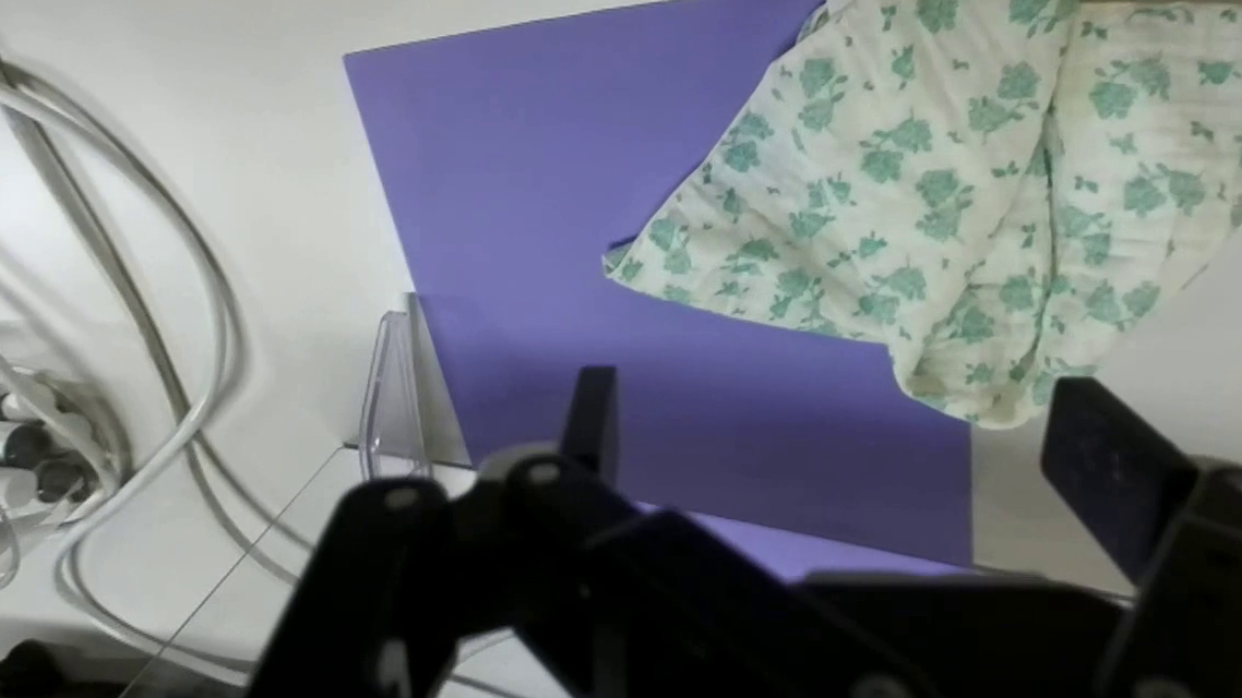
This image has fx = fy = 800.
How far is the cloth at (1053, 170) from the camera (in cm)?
27.7
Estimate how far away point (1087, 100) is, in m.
0.28
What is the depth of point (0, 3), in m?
0.37
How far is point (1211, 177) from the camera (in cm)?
26.7
